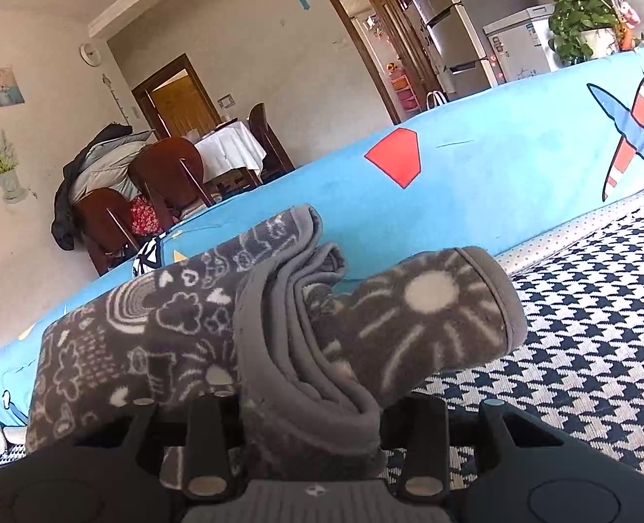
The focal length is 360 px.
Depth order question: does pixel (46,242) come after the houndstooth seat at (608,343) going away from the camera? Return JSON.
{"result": true}

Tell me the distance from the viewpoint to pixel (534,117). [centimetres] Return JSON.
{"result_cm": 34.4}

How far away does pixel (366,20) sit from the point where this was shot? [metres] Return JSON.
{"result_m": 4.003}

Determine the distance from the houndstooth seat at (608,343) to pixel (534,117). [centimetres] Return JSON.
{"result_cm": 26.0}

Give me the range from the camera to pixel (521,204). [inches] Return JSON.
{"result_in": 14.1}

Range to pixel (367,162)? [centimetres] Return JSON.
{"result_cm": 38.5}

